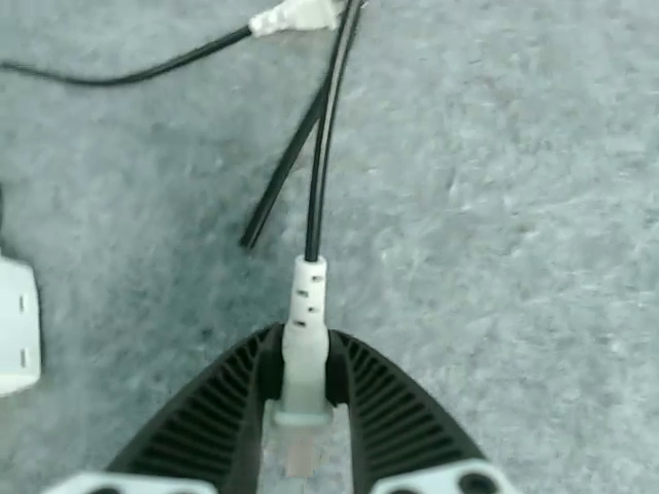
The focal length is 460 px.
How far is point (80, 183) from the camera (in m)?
0.196
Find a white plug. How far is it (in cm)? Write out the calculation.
Position in the image: (19, 298)
Endpoints: (20, 263), (20, 390)
Size in pixels = 390 − 263 = 127 px
Actual size ≈ 4.8 cm
Depth = focal length × actual size ÷ size in pixels = 460 × 4.8 ÷ 127 = 17.4 cm
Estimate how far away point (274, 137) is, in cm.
19.9
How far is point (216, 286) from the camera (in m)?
0.180
